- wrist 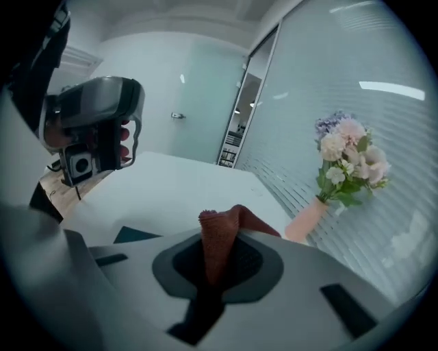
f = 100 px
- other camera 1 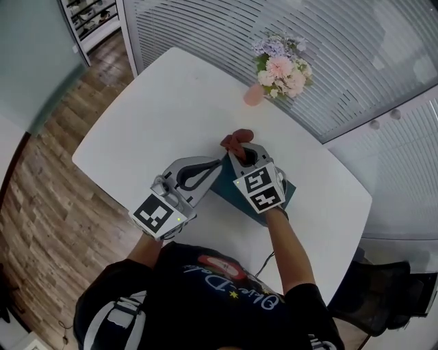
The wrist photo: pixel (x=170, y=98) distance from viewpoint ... 128.7 centimeters
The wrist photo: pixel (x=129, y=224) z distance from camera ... 14.9 centimeters
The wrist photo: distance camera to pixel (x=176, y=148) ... 163.6 centimeters
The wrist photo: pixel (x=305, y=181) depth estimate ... 29.8 centimeters
